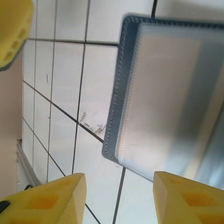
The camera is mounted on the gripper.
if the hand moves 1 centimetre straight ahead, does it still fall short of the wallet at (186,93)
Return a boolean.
True
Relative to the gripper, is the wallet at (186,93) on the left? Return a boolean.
False
